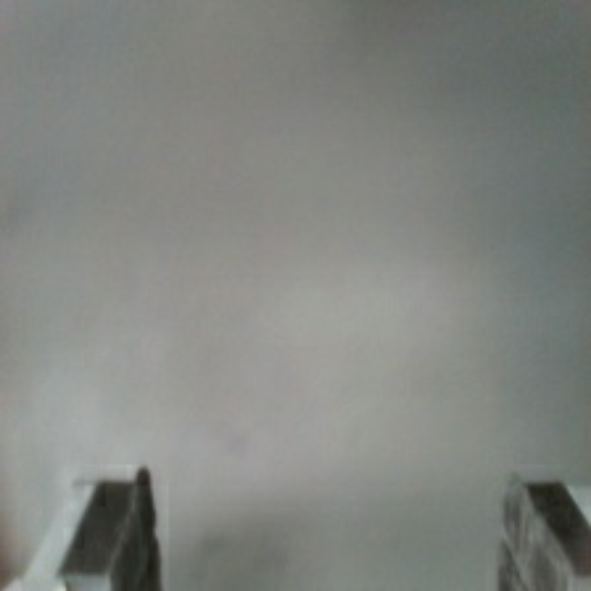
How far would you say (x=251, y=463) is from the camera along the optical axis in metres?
0.16

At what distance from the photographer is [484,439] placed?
162 mm

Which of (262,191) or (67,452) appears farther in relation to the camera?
(67,452)

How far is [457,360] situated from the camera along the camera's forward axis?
0.495 ft

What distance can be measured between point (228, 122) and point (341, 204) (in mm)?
38

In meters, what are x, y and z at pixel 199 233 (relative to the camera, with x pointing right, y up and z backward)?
(-0.033, 0.011, -0.137)

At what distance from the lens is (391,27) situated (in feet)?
0.39

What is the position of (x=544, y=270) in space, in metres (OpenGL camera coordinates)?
(0.083, 0.004, -0.143)

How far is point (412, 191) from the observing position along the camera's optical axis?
5.18 inches

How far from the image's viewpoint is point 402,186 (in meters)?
0.13

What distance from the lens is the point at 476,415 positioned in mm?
159

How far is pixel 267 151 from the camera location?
128 mm

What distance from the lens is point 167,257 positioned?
139mm

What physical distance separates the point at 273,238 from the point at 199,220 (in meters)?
0.02

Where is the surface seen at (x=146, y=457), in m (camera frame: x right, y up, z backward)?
(-0.059, -0.036, -0.160)

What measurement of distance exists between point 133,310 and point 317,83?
3.01 inches

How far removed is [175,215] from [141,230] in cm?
1.2

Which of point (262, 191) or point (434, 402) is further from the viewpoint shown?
point (434, 402)

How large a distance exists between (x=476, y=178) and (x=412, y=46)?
3.3 cm

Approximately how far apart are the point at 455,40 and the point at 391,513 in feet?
0.35

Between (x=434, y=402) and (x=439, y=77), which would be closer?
(x=439, y=77)
